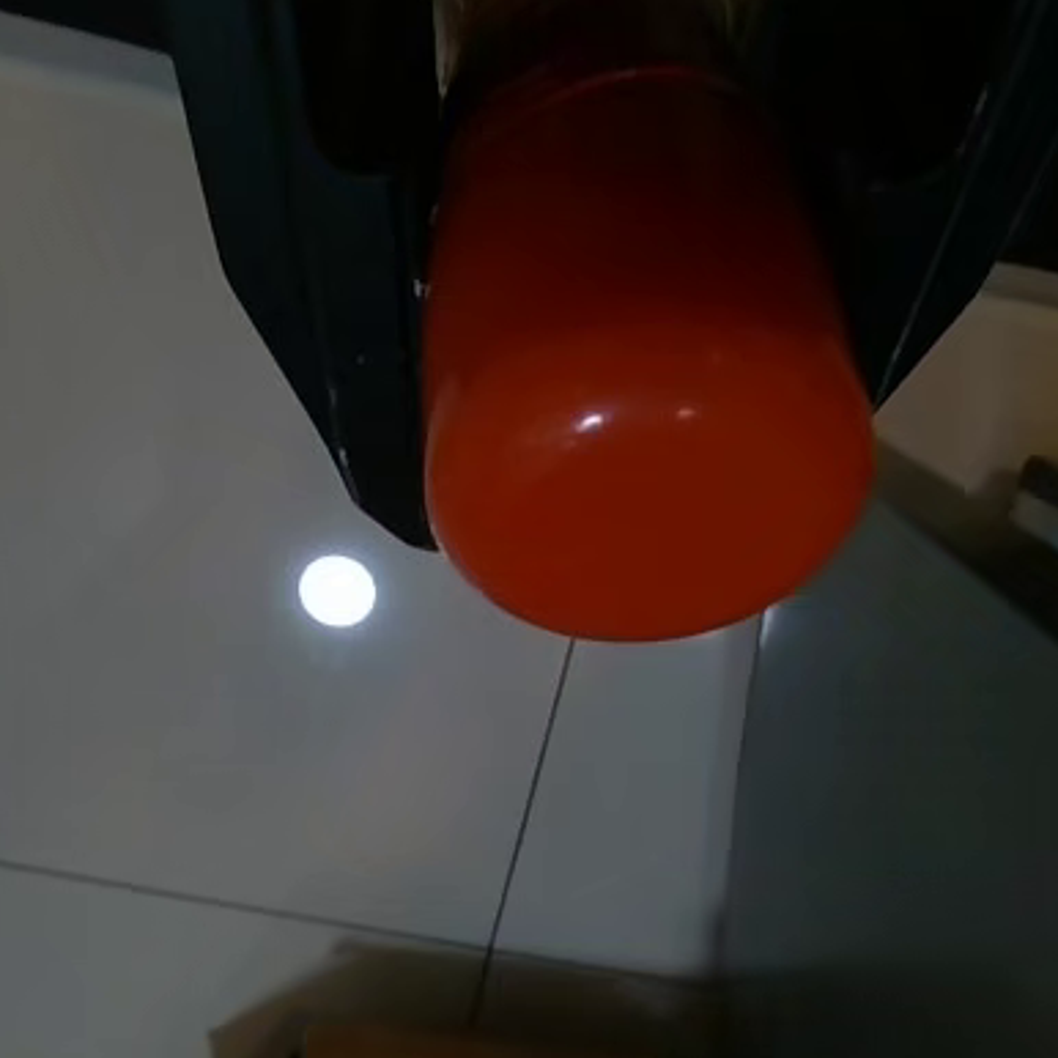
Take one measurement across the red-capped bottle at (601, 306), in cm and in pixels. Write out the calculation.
Real size: about 2.5 cm
Edge pixels: (426, 306), (837, 306)
Apparent size = 837 - 426 = 411 px
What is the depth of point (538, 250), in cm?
6.3
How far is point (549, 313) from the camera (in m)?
0.061
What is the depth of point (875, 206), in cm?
6.8
